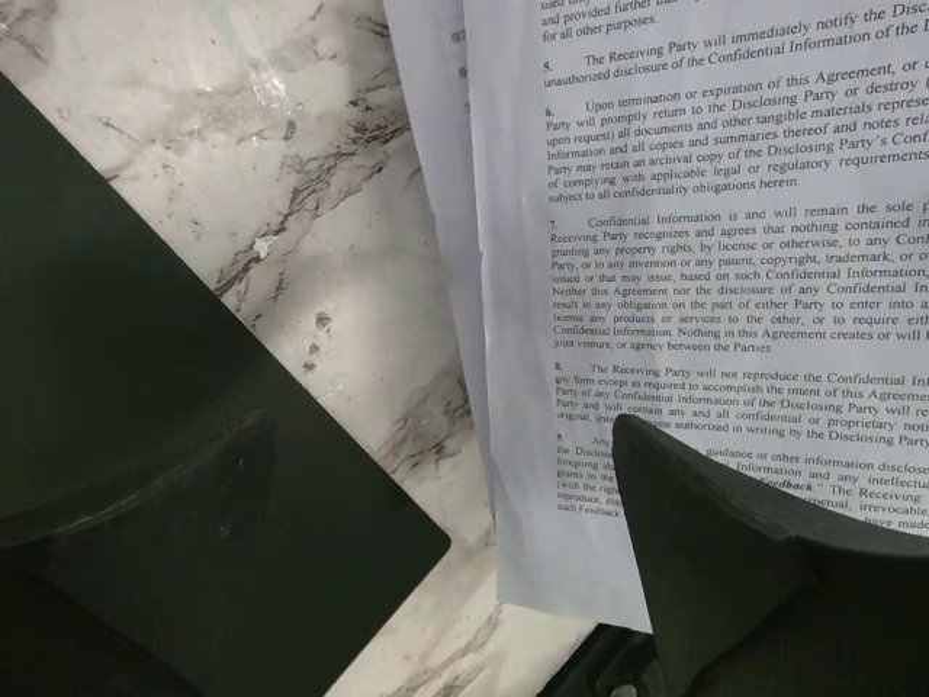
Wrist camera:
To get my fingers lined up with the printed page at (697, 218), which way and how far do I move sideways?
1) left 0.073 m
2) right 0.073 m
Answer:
2)
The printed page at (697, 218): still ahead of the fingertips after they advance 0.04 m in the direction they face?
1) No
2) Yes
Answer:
2)
